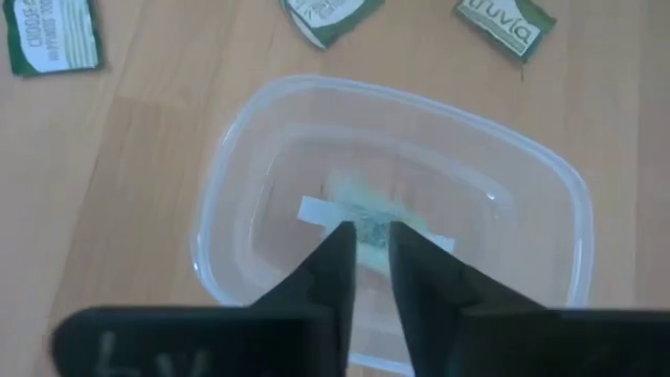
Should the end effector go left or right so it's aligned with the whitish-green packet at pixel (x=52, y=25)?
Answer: left
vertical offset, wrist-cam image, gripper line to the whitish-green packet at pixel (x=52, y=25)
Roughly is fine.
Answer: up by 7cm
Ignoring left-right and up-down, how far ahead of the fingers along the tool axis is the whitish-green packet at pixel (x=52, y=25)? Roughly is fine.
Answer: 8cm
